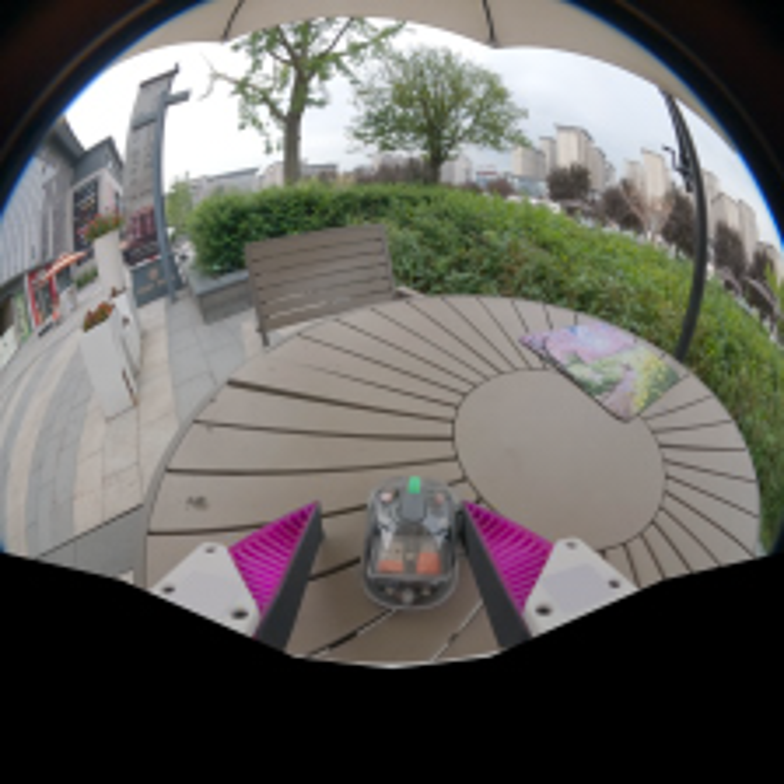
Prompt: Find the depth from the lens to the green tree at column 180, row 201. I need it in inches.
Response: 125.8 inches

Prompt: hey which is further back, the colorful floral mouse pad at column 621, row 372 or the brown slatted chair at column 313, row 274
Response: the brown slatted chair

